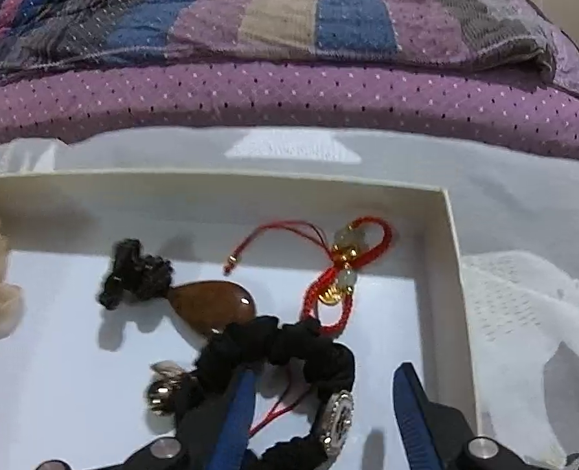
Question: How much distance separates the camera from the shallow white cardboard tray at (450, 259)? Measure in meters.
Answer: 0.139 m

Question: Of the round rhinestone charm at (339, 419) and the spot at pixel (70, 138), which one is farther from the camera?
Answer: The spot at pixel (70, 138)

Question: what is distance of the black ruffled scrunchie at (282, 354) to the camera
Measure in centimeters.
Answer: 13.0 cm

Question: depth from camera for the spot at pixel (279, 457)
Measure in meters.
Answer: 0.112 m

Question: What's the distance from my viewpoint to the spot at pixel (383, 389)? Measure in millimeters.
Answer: 139 mm

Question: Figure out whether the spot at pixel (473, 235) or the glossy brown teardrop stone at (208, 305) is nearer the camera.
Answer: The glossy brown teardrop stone at (208, 305)

